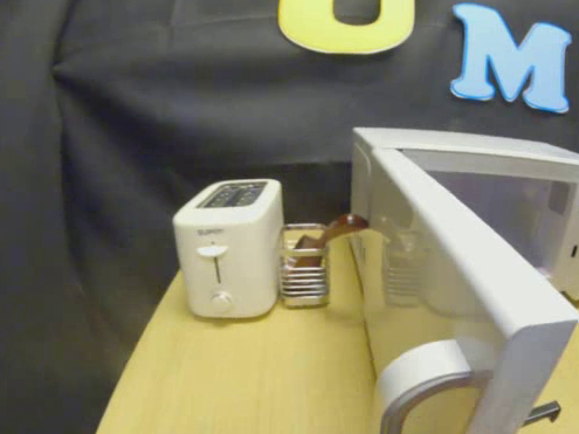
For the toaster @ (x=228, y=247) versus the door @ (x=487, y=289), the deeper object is the toaster.
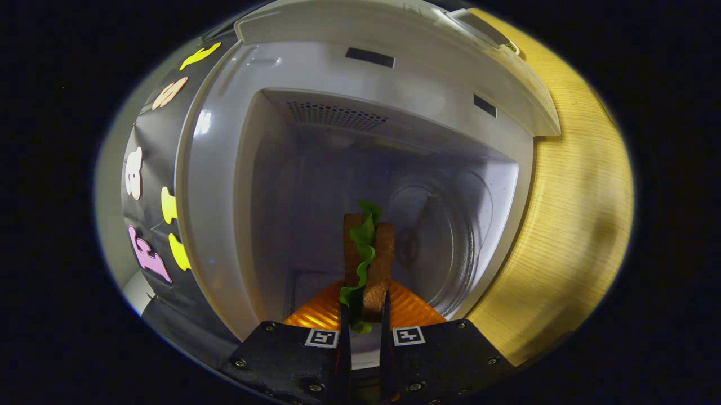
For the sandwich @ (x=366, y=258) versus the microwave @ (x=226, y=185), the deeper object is the sandwich.
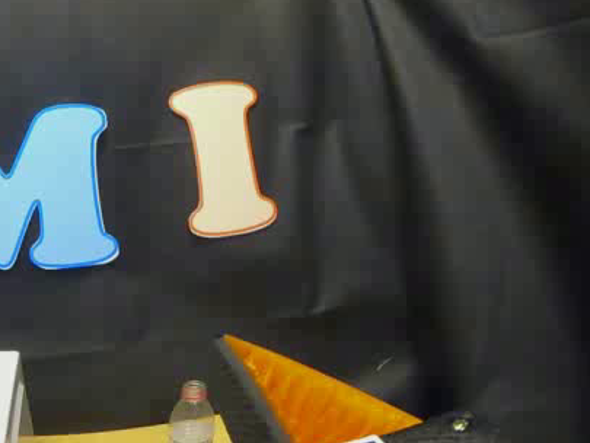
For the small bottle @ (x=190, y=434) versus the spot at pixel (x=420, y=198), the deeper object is the spot at pixel (x=420, y=198).
